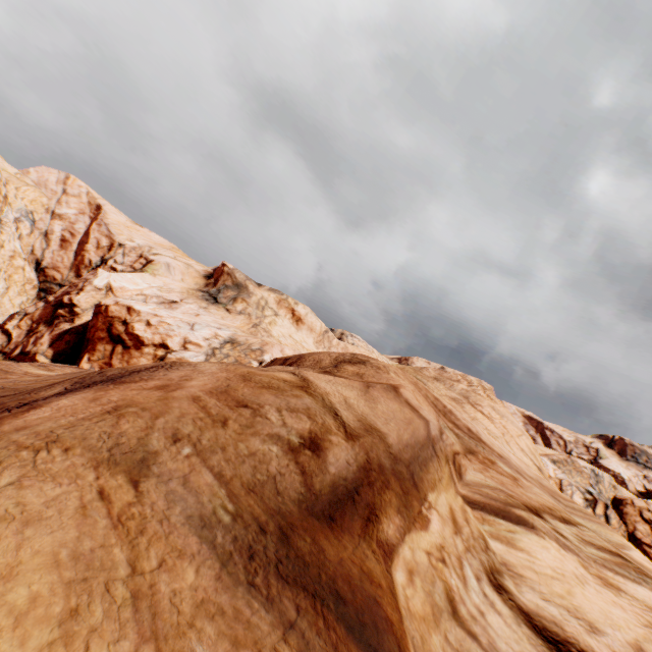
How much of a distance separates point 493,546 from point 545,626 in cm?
93

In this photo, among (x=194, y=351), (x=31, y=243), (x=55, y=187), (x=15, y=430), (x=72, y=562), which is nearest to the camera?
(x=72, y=562)

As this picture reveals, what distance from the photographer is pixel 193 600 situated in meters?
1.71

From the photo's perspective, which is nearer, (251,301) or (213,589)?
(213,589)

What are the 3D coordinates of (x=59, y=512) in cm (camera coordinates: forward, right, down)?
(166, -136, 95)

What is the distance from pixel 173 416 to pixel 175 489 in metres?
0.85

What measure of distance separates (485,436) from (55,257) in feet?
144

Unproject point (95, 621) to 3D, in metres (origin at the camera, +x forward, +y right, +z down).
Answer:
(1.31, -0.93, 1.19)

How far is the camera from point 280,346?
26.0 metres

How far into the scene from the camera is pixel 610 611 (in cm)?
345

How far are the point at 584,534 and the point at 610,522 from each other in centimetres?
4837

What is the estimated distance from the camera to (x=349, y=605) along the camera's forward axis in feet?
7.33

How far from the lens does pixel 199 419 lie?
329 cm

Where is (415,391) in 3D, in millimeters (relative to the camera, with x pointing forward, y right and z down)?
(7012, 1917, 1413)

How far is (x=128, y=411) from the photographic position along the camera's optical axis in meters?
2.93

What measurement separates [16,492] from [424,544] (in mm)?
3361

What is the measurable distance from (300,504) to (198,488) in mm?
956

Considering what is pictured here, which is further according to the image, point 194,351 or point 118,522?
point 194,351

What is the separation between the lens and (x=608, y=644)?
3.13 metres

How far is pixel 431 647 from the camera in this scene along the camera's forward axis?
2.46 metres

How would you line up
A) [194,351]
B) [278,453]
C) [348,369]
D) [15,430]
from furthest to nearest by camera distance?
[194,351] → [348,369] → [278,453] → [15,430]

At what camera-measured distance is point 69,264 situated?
114 feet

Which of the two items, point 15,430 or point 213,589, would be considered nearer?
point 213,589
